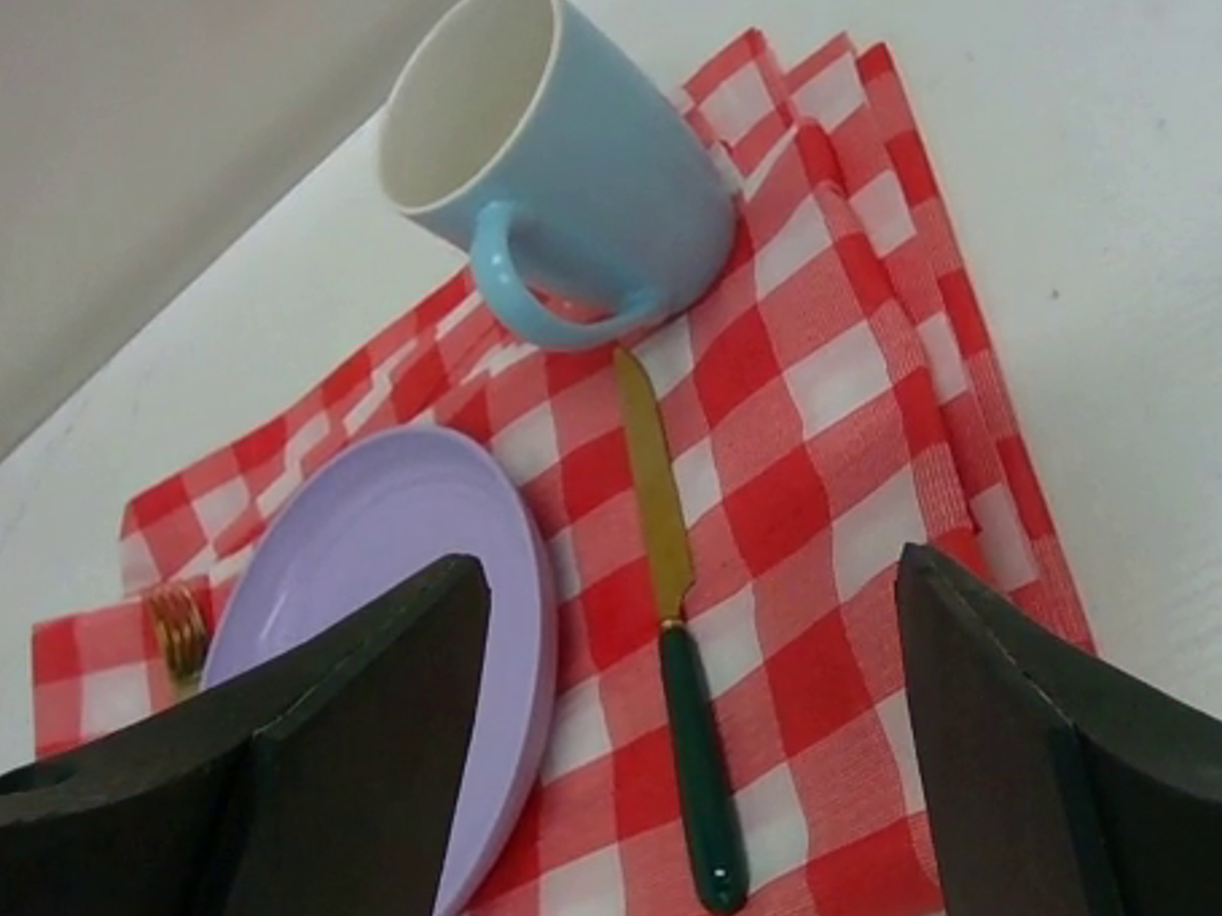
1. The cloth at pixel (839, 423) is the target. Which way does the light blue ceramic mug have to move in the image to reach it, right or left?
right
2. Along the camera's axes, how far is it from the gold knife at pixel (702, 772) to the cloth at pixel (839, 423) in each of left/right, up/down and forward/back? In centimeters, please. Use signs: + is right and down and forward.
(3.9, -9.5, 1.5)
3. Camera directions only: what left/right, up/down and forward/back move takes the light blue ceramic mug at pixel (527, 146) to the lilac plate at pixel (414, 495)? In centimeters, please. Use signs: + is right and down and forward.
(-6.7, 10.2, 12.5)
